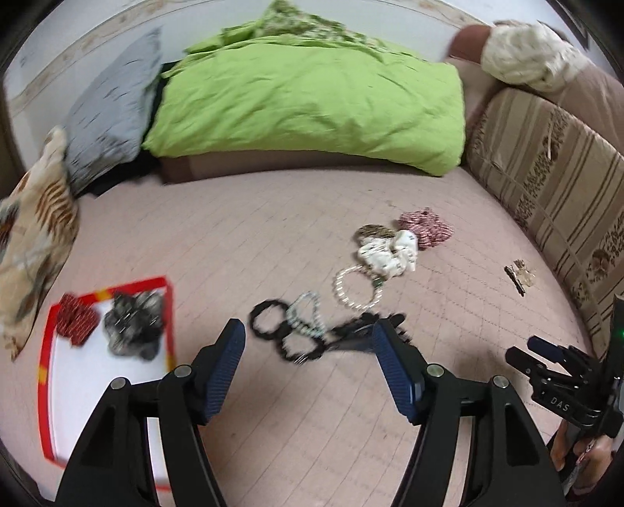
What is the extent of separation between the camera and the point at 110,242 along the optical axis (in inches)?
13.92

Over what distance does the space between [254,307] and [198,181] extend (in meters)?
0.36

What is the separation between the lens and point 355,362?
250 millimetres

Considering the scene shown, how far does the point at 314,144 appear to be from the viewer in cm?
43.8

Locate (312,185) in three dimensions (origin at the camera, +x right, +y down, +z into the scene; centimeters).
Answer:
(0.4, -15.1, 46.7)

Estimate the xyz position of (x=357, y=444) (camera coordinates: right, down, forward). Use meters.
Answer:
(0.048, 0.184, 0.187)

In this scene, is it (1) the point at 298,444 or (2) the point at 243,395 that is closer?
(1) the point at 298,444

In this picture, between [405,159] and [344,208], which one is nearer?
[344,208]

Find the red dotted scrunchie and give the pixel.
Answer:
(76, 321)

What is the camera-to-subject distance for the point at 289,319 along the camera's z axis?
0.28 m

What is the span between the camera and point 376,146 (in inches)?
17.29

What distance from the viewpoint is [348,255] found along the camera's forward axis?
1.153 ft

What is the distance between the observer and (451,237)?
38.2 cm

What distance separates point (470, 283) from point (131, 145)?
684 millimetres

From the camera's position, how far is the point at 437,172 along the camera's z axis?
1.666 feet

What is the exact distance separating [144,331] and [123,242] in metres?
0.26

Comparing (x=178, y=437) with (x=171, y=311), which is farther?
(x=171, y=311)

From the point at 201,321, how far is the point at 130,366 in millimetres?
117
